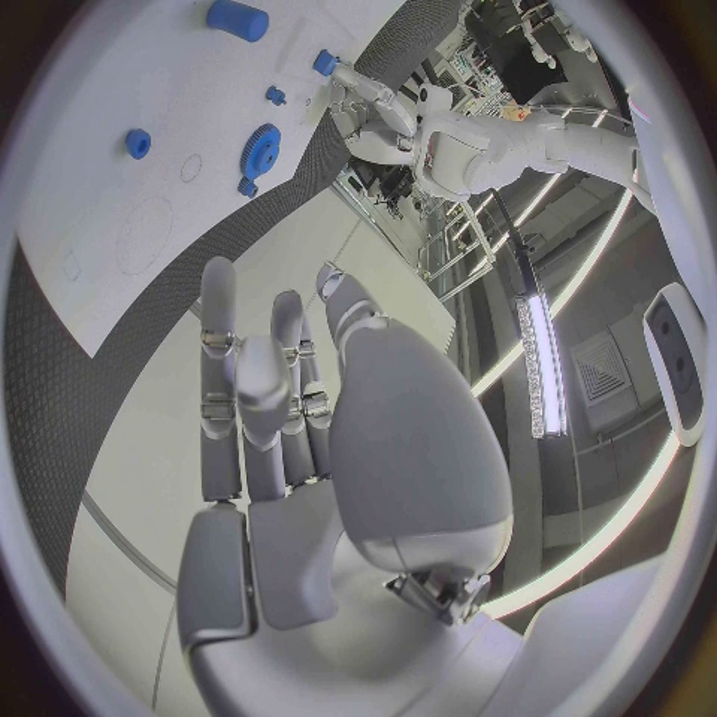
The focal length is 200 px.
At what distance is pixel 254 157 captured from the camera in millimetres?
176

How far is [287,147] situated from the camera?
0.242 m

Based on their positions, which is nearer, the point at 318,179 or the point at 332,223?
the point at 318,179

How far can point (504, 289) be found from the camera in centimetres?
238.7

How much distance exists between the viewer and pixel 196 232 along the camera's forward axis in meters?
0.189

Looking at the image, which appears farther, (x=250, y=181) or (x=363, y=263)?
(x=363, y=263)

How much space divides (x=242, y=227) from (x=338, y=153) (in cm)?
36.2

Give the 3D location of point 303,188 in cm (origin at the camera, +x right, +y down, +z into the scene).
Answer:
(-13.2, -37.6, 47.4)

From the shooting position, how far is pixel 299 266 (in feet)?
3.922

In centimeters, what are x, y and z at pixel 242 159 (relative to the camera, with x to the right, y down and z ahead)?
(-12.7, -18.6, 17.0)

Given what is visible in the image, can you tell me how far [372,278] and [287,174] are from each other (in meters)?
1.109

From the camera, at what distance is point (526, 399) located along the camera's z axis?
175.9 cm

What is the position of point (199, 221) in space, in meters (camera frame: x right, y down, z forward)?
(-0.183, -0.133, 0.181)

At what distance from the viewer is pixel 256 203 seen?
304mm

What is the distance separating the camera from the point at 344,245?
1365 millimetres

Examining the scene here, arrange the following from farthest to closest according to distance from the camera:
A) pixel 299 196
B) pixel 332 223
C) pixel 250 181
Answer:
pixel 332 223
pixel 299 196
pixel 250 181

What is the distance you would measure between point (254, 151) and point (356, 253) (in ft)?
4.181

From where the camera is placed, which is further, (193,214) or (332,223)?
(332,223)

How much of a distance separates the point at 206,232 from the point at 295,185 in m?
0.272

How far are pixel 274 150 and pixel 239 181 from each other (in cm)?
5.5

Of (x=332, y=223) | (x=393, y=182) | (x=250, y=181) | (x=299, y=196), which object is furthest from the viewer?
(x=393, y=182)

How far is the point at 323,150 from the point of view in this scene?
0.374 m

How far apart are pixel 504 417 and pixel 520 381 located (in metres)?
0.396
